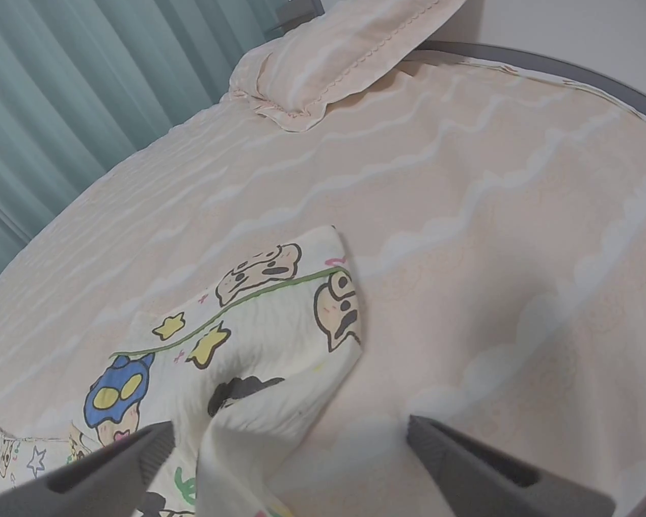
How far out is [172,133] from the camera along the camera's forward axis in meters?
0.71

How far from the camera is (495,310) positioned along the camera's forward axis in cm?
10.4

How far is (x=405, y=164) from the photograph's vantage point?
197 mm

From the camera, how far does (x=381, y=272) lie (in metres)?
0.13

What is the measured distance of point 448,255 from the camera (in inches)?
5.14

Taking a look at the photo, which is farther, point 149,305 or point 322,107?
point 322,107

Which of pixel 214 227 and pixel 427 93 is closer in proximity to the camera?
pixel 214 227

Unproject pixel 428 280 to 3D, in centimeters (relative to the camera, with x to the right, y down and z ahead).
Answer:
(5.1, 1.0, 12.4)

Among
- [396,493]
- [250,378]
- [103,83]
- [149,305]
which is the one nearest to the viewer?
[396,493]

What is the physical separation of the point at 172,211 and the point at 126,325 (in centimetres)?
14.9

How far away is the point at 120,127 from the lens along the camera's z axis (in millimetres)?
911

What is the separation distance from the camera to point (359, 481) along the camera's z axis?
72 millimetres

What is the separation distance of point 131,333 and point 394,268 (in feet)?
0.51

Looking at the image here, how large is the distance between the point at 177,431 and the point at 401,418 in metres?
0.09

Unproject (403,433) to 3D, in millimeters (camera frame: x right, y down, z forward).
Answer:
(31, 61, 82)

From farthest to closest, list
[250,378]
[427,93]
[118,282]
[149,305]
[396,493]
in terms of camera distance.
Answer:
[427,93] → [118,282] → [149,305] → [250,378] → [396,493]

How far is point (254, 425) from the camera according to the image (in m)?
0.07

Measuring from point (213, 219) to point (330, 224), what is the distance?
0.363ft

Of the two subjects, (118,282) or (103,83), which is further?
(103,83)

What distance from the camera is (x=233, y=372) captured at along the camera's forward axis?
91mm

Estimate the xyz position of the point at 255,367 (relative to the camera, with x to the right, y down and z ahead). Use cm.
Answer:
(-2.6, 4.2, 9.4)

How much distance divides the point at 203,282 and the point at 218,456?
123 millimetres

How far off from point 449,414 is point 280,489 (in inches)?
2.68
